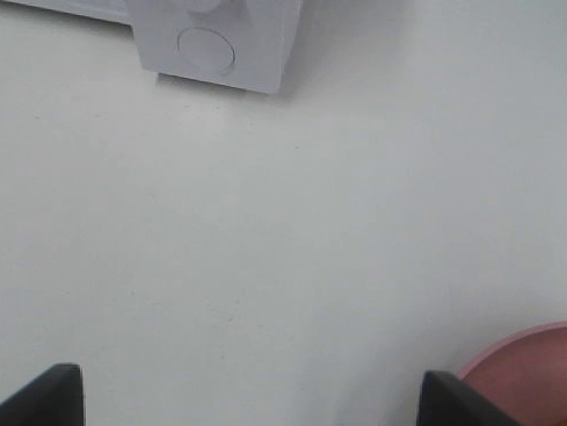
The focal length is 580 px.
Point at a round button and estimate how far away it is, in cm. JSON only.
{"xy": [205, 49], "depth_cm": 35.0}
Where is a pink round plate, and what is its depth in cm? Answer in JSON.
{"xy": [551, 370], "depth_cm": 30.6}
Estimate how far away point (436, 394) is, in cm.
11.7
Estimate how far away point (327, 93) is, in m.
0.39
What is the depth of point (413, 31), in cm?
41.5
